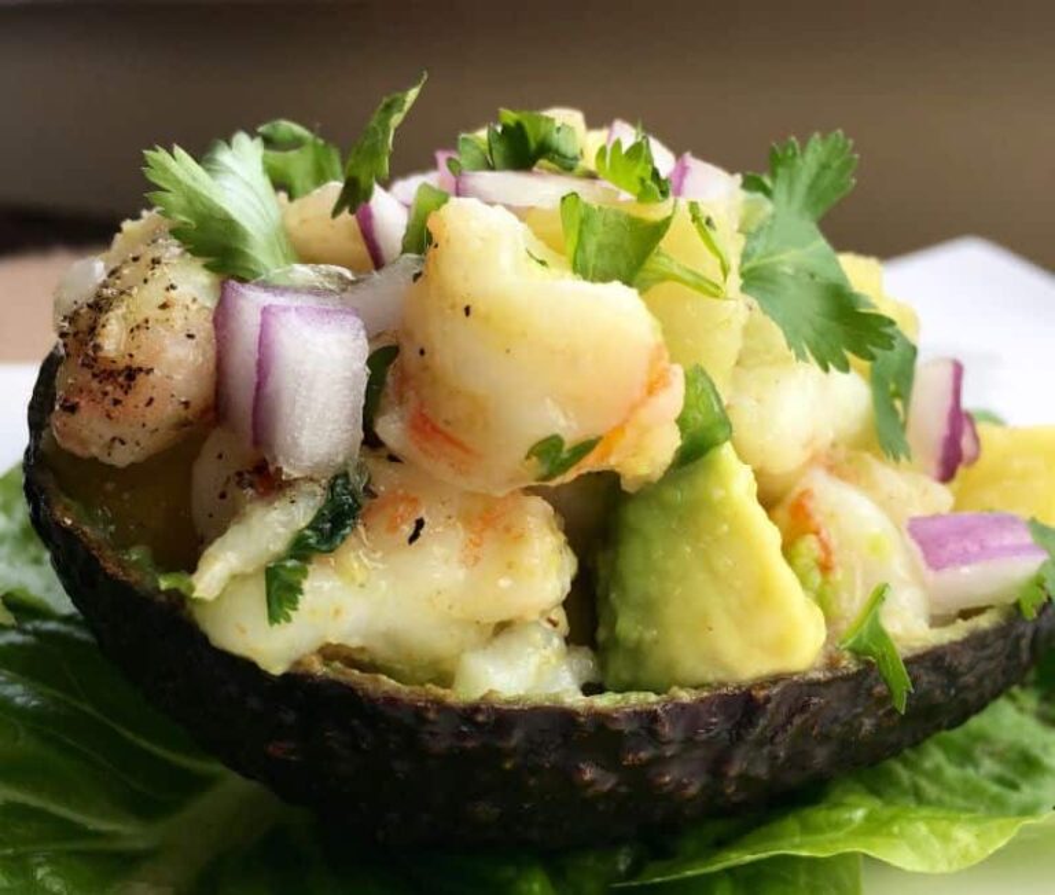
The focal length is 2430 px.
Report the depth value at the seasoned shrimp piece located at (394,576).
A: 9.2 inches
B: 5.2 inches
C: 16.4 inches
D: 29.1 inches
Answer:
A: 9.2 inches
Estimate the avocado flesh cube located at (702,586)'s real width, not how big it looks in the image.
A: 1.7 inches
B: 0.9 inches
C: 3.4 inches
Answer:
B: 0.9 inches
wondering how long the cilantro sprig located at (823,282) is
A: 1.5 inches
B: 0.7 inches
C: 0.2 inches
D: 0.3 inches
Answer:
A: 1.5 inches
Tell me the distance from the viewpoint to the avocado flesh cube located at (702,586).
A: 9.6 inches
B: 2.2 inches
C: 4.6 inches
Answer:
A: 9.6 inches
What length does the seasoned shrimp piece located at (394,576) have?
A: 1.5 inches
B: 0.8 inches
Answer:
A: 1.5 inches
